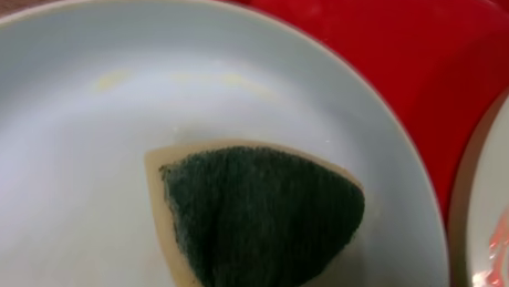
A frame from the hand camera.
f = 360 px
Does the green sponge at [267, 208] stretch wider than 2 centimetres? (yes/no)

Yes.

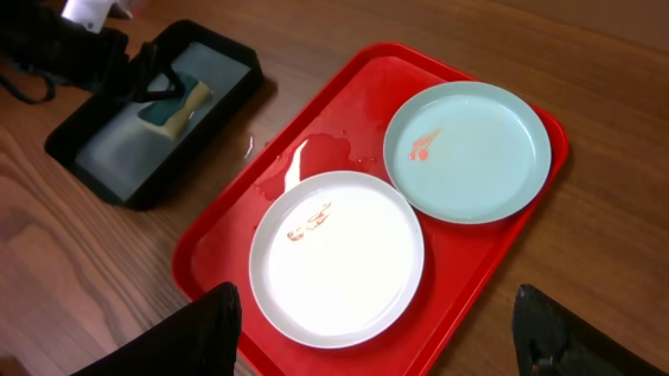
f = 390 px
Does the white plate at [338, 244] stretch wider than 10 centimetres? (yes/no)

Yes.

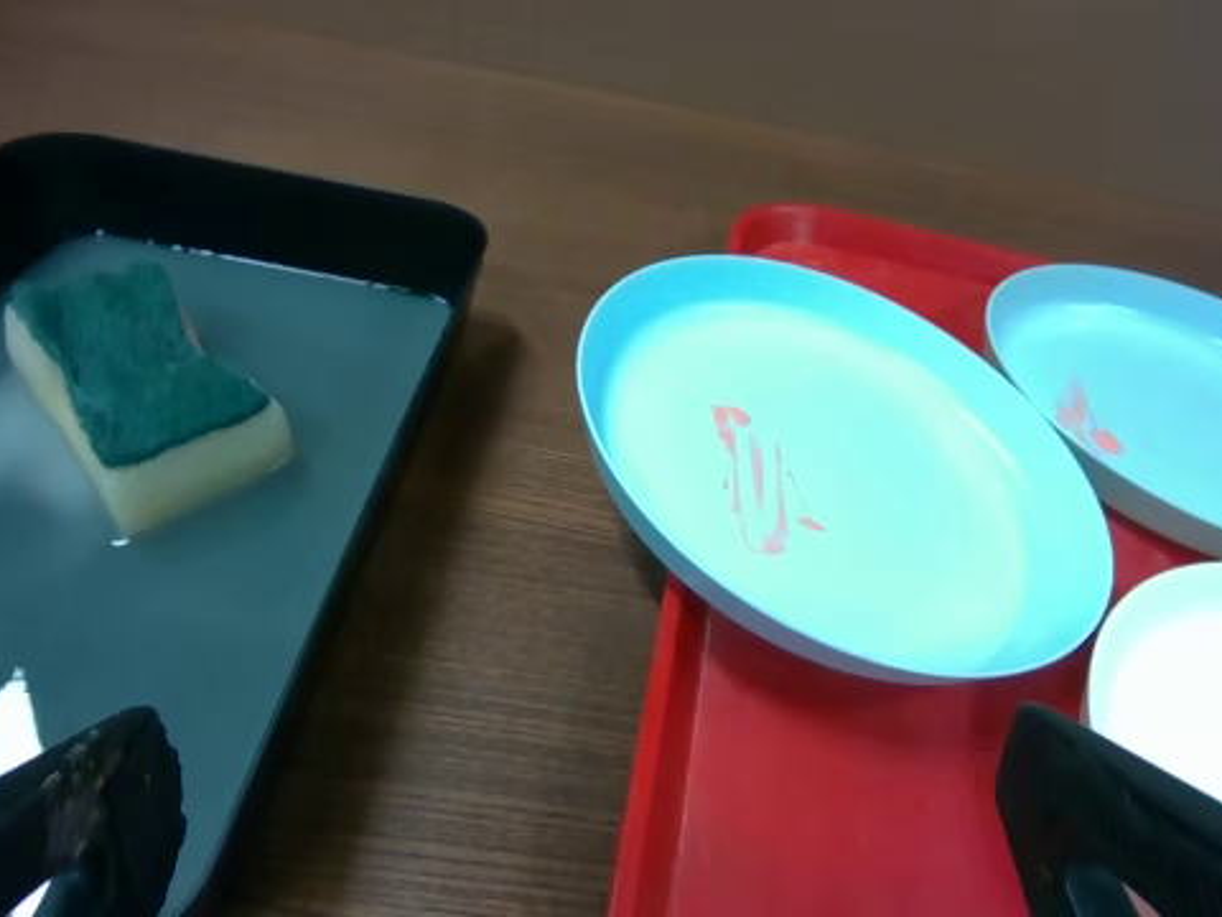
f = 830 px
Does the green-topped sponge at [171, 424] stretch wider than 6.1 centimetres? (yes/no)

No.

